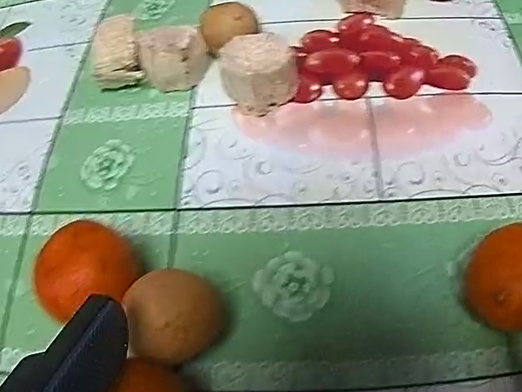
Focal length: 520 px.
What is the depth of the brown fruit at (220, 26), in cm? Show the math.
Actual size: about 2.3 cm
Opposite edges: (200, 37), (252, 10)
Size in the image = sqrt((252 - 200)^2 + (37 - 10)^2) = 59 px
Distance from the camera = focal length * actual size / size in the image = 520 * 2.3 / 59 = 20.3 cm
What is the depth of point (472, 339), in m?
0.138
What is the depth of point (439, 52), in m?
0.212
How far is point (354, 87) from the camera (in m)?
0.200
